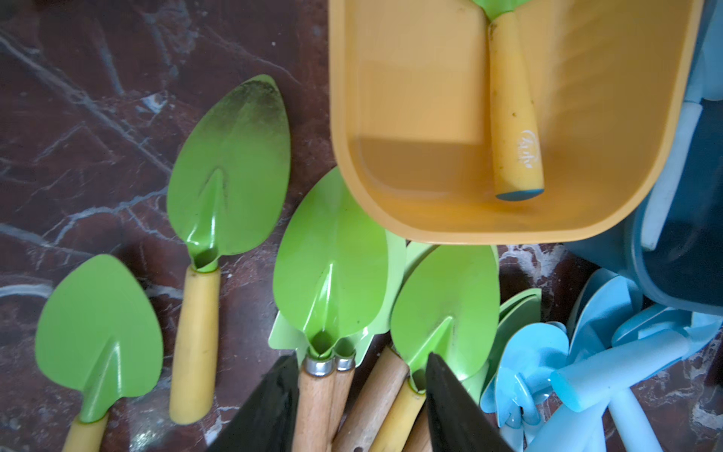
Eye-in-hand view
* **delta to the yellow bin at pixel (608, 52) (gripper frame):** right by 0.141 m, up by 0.105 m, forward by 0.106 m
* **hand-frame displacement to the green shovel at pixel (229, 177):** left by 0.072 m, up by 0.046 m, forward by 0.074 m
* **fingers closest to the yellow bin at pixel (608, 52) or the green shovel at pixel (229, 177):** green shovel
